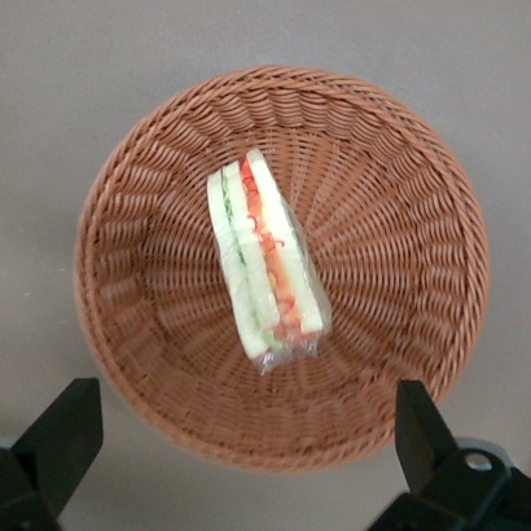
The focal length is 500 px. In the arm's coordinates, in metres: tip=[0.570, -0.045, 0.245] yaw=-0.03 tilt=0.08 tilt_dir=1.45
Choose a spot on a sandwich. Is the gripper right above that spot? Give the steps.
Sandwich: pixel (264, 259)
Spot straight below the gripper: (265, 299)
Error right in the picture ≈ -0.001 m
Error up in the picture ≈ 0.021 m
Picture right, in the arm's axes = (cos(yaw), sin(yaw)) = (cos(-0.03), sin(-0.03)) = (1.000, -0.030)
Picture up, in the arm's axes = (-sin(yaw), cos(yaw)) = (0.030, 1.000)
Move = error right × picture right + error up × picture up = -0.001 × (1.000, -0.030) + 0.021 × (0.030, 1.000) = (0.000, 0.021) m
Goal = tip + move = (0.570, -0.045) + (0.000, 0.021) = (0.570, -0.024) m
Length of the move = √(0.000² + 0.021²) = 0.021 m
Lined up (within 0.02 m)? 0.021 ≥ 0.02, so no
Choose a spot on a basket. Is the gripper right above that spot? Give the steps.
Basket: pixel (440, 298)
Spot straight below the gripper: (265, 299)
Error right in the picture ≈ 0.129 m
Error up in the picture ≈ -0.021 m
Picture right, in the arm's axes = (cos(yaw), sin(yaw)) = (cos(-0.03), sin(-0.03)) = (1.000, -0.030)
Picture up, in the arm's axes = (-sin(yaw), cos(yaw)) = (0.030, 1.000)
Move = error right × picture right + error up × picture up = 0.129 × (1.000, -0.030) + (-0.021) × (0.030, 1.000) = (0.128, -0.025) m
Goal = tip + move = (0.570, -0.045) + (0.128, -0.025) = (0.698, -0.070) m
Length of the move = √(0.128² + (-0.025)²) = 0.130 m
Lined up (within 0.02 m)? 0.130 ≥ 0.02, so no
